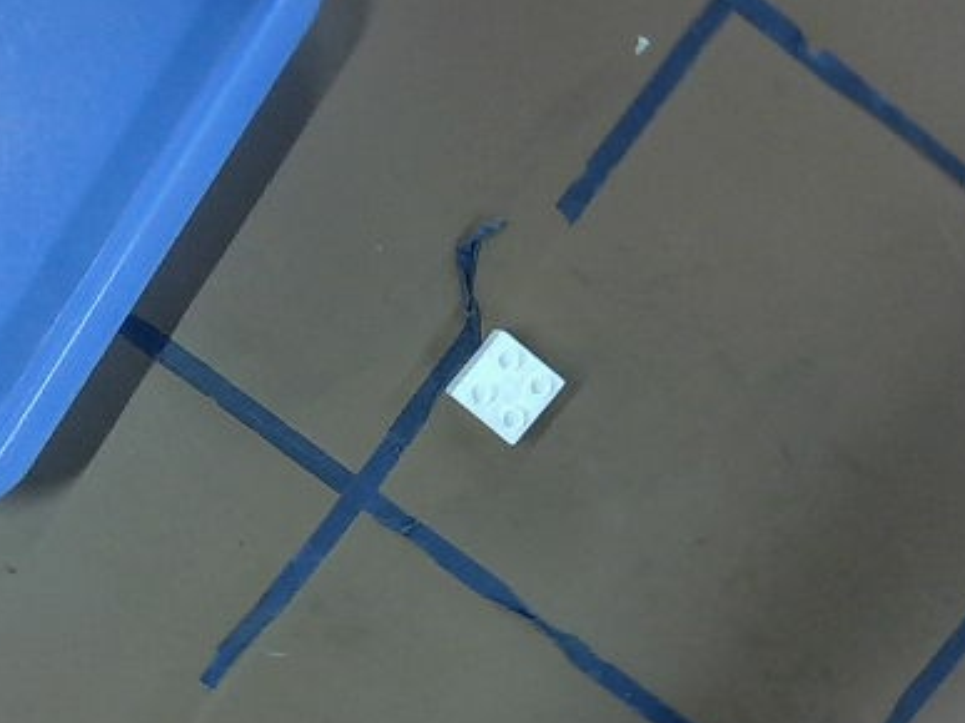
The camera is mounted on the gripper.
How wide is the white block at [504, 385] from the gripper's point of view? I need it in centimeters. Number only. 3.4
